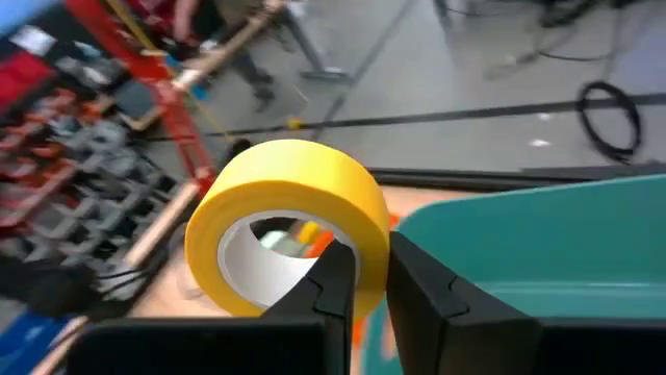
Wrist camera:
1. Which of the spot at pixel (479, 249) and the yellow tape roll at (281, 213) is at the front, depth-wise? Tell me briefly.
The yellow tape roll at (281, 213) is nearer.
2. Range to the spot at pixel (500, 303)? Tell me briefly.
About 6 centimetres.
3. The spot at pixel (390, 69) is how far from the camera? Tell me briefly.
The spot at pixel (390, 69) sits about 262 centimetres away.
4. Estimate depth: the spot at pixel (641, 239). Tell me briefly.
Its depth is about 25 centimetres.
